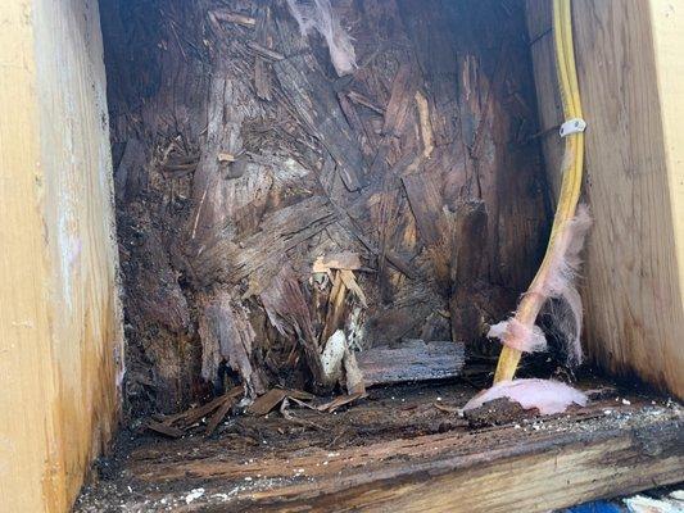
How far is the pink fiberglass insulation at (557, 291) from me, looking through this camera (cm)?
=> Roughly 64.7 centimetres
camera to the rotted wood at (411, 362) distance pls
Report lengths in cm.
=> Roughly 68.1 centimetres
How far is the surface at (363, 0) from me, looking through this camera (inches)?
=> Roughly 27.5 inches
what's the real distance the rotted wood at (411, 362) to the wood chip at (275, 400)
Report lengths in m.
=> Roughly 0.113 metres
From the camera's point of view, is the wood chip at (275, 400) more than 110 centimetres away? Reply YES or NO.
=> NO
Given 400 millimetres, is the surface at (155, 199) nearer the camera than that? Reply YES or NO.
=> NO
